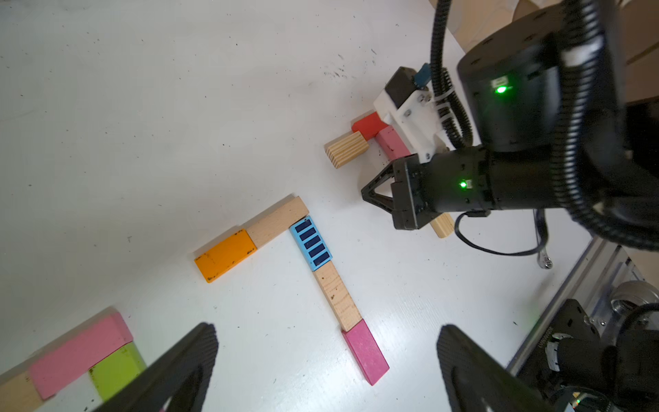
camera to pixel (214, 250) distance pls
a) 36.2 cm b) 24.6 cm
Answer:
b)
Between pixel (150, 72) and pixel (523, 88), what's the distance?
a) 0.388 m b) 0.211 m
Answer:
a)
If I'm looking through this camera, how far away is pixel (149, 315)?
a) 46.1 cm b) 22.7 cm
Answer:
b)
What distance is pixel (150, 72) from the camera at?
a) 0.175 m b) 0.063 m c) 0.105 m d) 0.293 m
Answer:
d)
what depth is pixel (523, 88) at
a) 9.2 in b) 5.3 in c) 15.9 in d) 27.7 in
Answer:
b)
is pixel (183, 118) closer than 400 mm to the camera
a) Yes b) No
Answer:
a)
